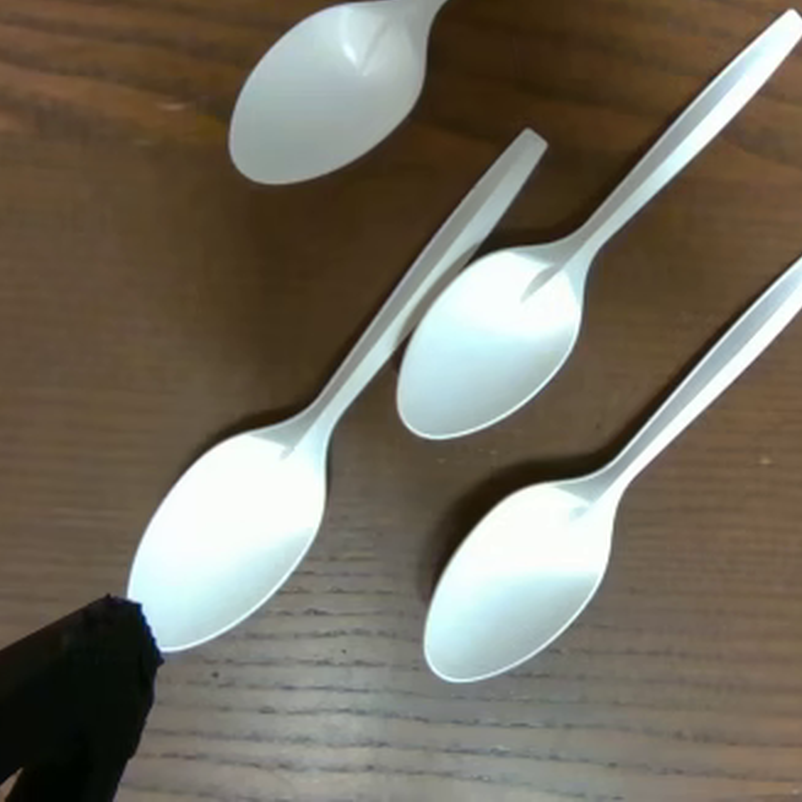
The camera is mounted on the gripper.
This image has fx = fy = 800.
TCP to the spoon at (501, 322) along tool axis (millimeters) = 125
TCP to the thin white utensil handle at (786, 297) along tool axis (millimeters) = 149
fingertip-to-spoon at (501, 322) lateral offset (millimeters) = 3 left
